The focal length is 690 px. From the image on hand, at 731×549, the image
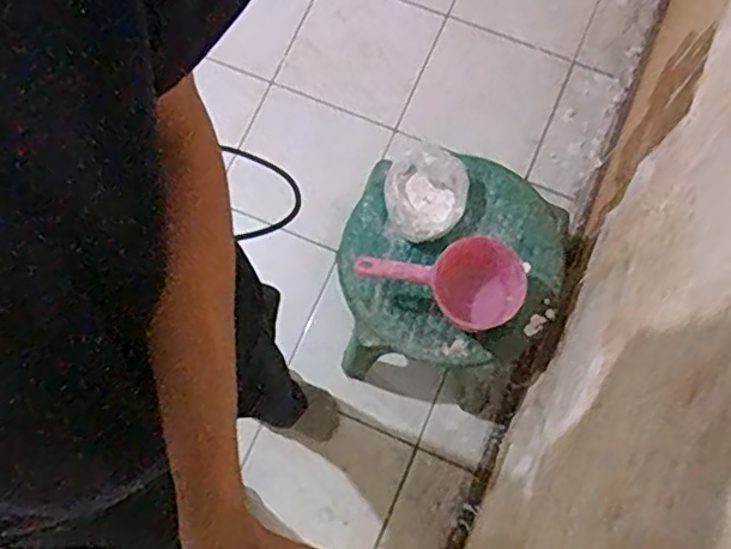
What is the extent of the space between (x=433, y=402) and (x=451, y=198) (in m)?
0.432

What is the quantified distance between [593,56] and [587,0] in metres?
0.148

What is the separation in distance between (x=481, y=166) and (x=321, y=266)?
405 mm

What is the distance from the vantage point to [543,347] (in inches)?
46.59

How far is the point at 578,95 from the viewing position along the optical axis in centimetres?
149.8

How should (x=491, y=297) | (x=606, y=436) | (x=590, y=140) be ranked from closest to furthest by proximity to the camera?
(x=606, y=436)
(x=491, y=297)
(x=590, y=140)

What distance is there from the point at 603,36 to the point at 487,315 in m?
0.819

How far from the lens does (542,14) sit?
1583 mm

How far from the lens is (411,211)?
3.811ft

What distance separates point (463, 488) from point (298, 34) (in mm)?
1052

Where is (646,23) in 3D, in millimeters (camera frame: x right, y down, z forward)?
(630, -563, 1553)

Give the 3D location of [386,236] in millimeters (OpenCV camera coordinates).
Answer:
(36, -64, 1177)

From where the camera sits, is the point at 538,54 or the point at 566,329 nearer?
the point at 566,329

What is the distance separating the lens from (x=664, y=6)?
156.8cm

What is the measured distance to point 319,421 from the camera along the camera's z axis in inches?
54.99

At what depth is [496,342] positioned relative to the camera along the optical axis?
1.154 m

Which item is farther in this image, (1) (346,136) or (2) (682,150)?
(1) (346,136)

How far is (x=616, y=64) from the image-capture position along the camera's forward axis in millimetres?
1523

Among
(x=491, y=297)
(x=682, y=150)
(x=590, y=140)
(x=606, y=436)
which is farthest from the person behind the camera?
(x=590, y=140)

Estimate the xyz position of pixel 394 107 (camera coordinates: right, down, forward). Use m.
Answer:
(0.066, -0.375, 1.555)

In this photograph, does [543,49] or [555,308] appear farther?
[543,49]

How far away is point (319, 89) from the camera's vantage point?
61.77 inches

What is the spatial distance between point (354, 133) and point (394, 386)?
571 mm
